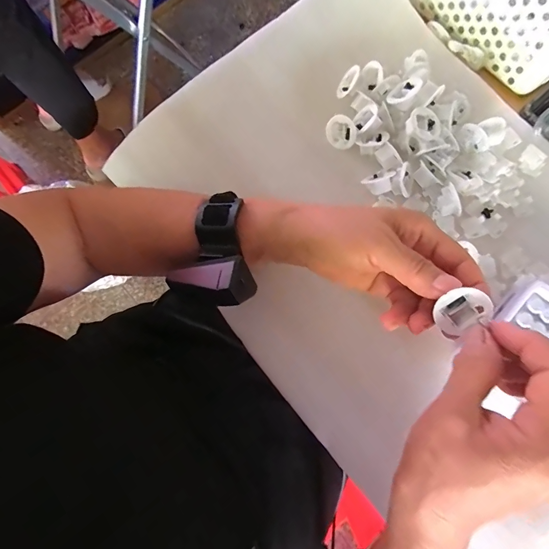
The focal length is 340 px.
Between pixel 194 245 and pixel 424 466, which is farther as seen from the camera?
pixel 194 245

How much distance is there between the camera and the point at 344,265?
251 millimetres

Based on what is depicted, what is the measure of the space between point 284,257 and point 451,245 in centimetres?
12.0

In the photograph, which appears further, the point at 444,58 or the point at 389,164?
the point at 444,58

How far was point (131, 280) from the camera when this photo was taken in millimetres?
1051

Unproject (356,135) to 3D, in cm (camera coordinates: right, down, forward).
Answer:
(8.0, -13.6, 33.2)

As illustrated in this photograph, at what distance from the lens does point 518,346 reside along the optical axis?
0.592 ft

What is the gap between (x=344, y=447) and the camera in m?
0.301

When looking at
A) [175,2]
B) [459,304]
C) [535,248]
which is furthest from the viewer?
[175,2]

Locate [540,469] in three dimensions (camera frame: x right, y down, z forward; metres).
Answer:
(0.117, 0.086, 0.150)

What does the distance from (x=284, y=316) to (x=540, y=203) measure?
0.276 meters

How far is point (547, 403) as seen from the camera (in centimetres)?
16.0

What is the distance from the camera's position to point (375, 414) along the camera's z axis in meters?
0.305

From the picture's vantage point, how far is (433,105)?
33.5 cm

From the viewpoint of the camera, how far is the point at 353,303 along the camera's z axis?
0.331m

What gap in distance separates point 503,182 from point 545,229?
6.0 centimetres

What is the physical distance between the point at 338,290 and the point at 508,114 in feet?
0.854

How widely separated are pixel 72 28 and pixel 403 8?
120.6 cm

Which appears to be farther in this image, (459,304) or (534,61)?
(534,61)

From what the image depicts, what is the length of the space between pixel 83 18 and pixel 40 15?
0.129 metres

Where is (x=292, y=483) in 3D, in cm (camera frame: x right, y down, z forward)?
(1.8, 21.1, 34.3)

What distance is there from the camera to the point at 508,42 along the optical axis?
34.7 cm

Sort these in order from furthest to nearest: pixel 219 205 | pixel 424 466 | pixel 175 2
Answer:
1. pixel 175 2
2. pixel 219 205
3. pixel 424 466
